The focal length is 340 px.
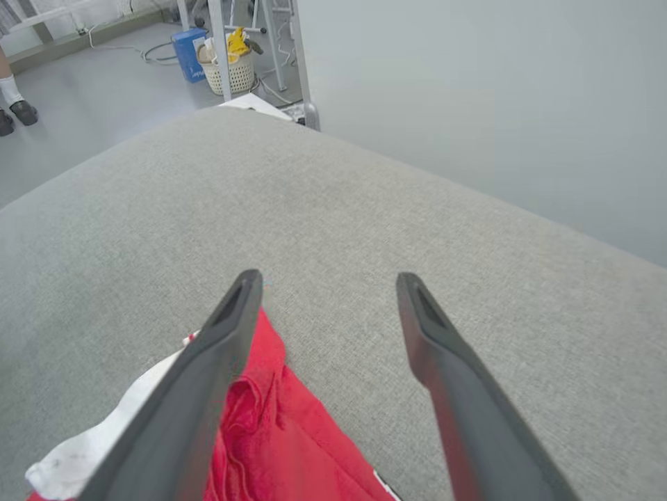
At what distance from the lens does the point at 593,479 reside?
0.18m

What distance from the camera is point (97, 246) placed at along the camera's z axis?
1.164 ft

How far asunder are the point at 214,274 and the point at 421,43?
470 mm

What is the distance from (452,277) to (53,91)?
3.02 meters

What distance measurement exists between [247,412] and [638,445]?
22.4 centimetres

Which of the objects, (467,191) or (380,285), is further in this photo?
(467,191)

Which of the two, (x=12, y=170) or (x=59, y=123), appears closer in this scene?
(x=12, y=170)

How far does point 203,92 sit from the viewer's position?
1716mm

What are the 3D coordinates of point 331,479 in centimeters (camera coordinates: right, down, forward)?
(-0.1, 12.0, 17.8)

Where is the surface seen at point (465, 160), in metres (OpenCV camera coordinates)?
(0.225, -0.153, 0.593)

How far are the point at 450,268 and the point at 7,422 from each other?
379mm

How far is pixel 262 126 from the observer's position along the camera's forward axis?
51.4 cm

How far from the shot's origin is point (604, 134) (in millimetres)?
425

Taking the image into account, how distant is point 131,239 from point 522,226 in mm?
397

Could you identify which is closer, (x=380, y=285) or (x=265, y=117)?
(x=380, y=285)

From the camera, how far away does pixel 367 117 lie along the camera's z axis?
70.5 centimetres

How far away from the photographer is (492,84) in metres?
0.48

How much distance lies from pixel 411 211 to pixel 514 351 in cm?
16.0

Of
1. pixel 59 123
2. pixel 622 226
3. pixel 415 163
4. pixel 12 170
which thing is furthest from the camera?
pixel 59 123

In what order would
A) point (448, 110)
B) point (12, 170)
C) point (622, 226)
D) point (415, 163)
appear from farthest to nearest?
point (12, 170) → point (415, 163) → point (448, 110) → point (622, 226)

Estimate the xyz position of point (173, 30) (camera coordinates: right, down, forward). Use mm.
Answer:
(-1363, -1875, 2781)

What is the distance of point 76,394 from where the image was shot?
0.25 meters

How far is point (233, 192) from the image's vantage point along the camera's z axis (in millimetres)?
387
